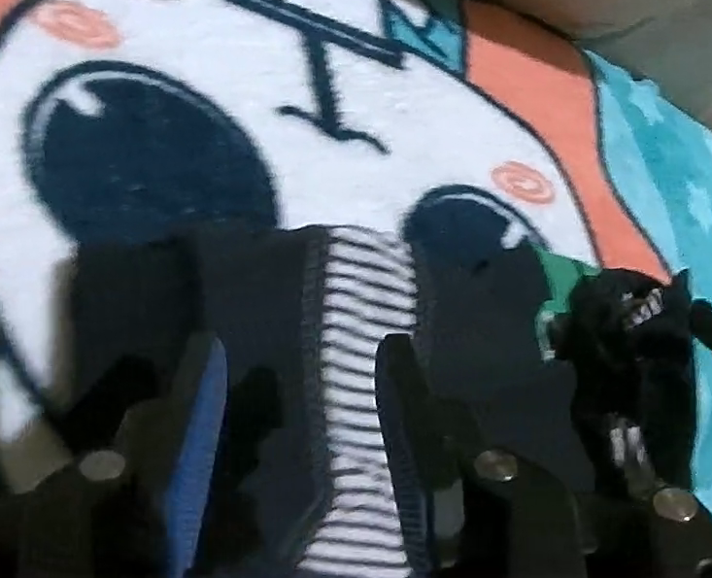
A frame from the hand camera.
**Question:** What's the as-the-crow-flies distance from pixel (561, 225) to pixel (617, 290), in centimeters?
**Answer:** 6.9 cm.

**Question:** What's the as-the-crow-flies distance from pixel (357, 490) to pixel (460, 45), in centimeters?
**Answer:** 25.4 cm.

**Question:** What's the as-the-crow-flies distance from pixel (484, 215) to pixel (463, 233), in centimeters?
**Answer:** 2.0 cm.

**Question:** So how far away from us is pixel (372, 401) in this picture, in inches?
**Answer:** 7.8 in.

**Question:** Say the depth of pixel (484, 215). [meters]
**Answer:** 0.296 m.

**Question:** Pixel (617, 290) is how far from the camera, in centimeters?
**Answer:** 27.3 cm.

